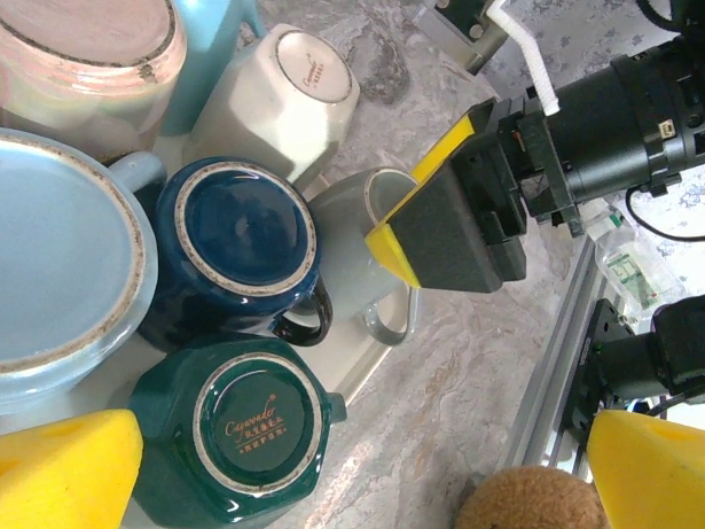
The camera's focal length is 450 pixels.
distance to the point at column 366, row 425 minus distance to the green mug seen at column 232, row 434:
6.3 inches
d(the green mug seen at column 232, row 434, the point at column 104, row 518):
2.6 inches
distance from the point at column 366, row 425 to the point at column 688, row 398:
12.3 inches
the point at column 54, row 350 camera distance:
6.0 inches
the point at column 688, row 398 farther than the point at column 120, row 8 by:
8.7 inches
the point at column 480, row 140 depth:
7.0 inches
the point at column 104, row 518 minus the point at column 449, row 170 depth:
-3.9 inches
